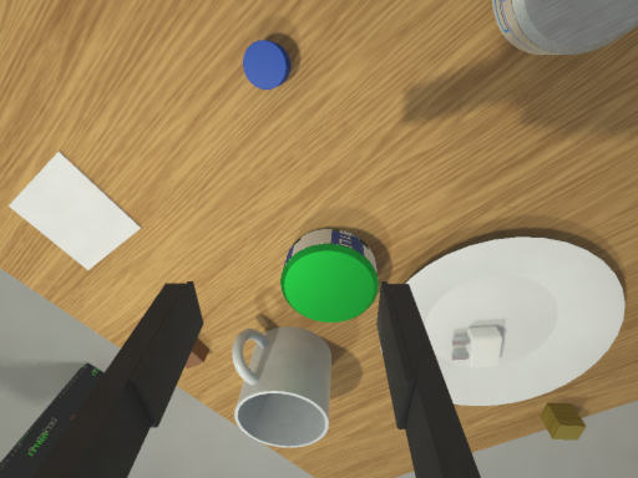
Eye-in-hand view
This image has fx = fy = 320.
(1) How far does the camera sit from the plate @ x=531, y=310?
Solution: About 12.2 inches
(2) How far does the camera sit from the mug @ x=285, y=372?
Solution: About 11.7 inches
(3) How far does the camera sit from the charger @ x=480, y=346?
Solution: About 12.4 inches
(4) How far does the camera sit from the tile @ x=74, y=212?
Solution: About 11.6 inches
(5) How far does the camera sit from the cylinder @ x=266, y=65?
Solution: About 8.2 inches
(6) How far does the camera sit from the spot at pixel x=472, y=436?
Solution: About 16.7 inches
